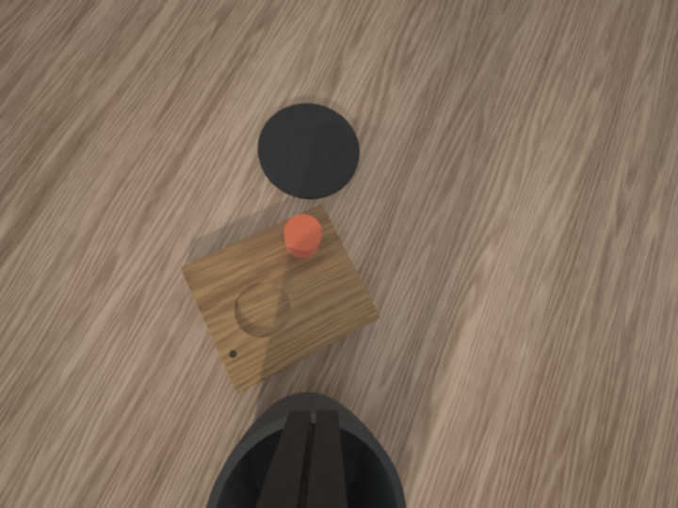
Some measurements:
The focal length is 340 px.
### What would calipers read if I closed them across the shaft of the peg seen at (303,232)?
2.6 cm

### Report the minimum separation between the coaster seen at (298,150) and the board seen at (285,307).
0.8 cm

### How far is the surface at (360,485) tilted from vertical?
7 deg

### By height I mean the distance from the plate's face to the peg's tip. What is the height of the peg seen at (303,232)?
3.1 cm

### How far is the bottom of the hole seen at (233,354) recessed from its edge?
0.4 cm

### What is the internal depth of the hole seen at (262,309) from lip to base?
0.4 cm

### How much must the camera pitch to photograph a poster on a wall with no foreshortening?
78 deg

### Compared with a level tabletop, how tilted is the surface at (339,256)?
0 deg

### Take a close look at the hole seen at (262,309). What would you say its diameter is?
4.1 cm

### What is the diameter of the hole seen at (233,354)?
0.5 cm

